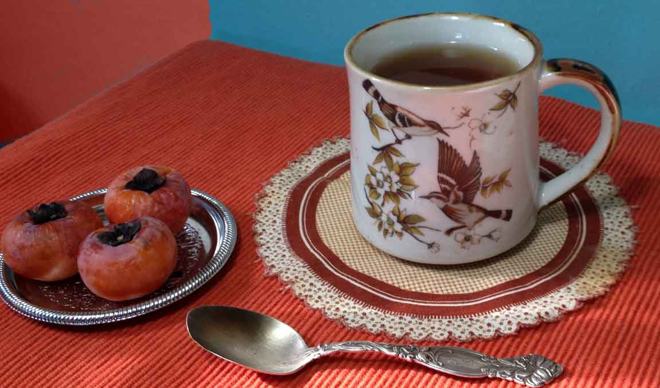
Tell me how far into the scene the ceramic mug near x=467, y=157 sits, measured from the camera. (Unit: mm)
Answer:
425mm
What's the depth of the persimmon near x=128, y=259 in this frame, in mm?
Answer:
426mm
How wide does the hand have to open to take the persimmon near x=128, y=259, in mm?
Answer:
42mm
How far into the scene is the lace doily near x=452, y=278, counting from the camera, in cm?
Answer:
44.8cm
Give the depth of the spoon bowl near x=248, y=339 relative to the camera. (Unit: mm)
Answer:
420mm
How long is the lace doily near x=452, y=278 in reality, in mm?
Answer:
160mm
